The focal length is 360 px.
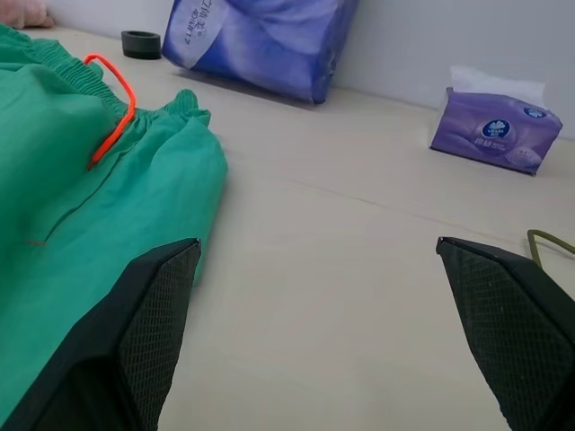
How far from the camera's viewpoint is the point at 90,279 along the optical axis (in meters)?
0.16

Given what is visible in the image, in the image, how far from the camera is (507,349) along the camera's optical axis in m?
0.07

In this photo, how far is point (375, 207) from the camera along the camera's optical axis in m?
0.28

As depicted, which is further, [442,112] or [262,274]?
[442,112]

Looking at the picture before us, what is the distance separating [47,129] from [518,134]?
1.387 feet

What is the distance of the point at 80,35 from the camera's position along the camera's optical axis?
25.52 inches

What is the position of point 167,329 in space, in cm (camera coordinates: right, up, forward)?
(-2.5, -2.5, 7.6)

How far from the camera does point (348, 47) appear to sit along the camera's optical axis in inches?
21.49

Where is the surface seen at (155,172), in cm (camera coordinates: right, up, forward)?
(-8.3, 2.8, 23.0)

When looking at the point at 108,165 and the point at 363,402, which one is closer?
the point at 363,402

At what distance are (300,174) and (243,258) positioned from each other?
0.402 ft

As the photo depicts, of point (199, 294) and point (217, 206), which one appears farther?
point (217, 206)

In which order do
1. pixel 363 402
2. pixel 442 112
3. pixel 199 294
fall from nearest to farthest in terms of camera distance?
pixel 363 402, pixel 199 294, pixel 442 112

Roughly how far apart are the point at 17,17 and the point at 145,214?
69.7cm

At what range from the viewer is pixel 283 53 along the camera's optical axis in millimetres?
442

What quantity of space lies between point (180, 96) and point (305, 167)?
5.02 inches

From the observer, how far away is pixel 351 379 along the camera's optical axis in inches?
5.78

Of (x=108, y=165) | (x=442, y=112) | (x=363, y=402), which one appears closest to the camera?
(x=363, y=402)

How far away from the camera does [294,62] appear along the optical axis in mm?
440

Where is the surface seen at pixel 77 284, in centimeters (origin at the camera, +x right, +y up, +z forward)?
(-9.2, -3.1, 15.8)

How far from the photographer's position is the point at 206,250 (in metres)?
0.21

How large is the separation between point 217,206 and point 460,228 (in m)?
0.18

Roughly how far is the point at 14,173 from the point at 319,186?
20.3cm
